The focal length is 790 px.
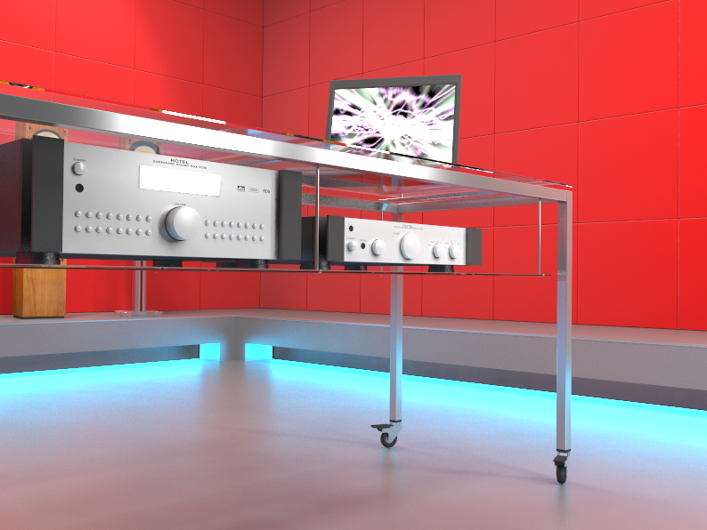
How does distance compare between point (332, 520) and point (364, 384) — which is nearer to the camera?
point (332, 520)

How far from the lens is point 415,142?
6.32 ft

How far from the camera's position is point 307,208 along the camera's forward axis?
5279 millimetres

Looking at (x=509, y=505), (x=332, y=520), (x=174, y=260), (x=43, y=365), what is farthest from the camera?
(x=43, y=365)

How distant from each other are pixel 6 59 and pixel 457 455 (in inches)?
141

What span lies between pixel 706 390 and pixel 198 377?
7.16 ft

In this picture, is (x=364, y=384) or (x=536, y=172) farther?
(x=536, y=172)

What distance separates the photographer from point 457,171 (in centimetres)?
158

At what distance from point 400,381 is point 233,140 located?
1194mm

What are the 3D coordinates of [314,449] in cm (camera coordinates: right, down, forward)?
(-10, 50, 215)

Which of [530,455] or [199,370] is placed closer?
[530,455]

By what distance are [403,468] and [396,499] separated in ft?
0.91

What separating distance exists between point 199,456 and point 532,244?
8.05 feet

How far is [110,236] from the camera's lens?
3.47 feet

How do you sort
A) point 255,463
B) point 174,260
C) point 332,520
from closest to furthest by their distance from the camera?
point 174,260 < point 332,520 < point 255,463

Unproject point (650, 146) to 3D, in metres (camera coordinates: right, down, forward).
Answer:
(1.37, -0.55, 3.60)

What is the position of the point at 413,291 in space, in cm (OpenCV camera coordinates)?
(35, 15, 461)

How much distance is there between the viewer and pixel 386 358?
12.9 ft

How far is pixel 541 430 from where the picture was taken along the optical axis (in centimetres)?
243

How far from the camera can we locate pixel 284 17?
18.0ft

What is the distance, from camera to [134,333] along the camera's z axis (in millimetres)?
4051

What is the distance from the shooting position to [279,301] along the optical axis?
5466mm

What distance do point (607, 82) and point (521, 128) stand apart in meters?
0.51
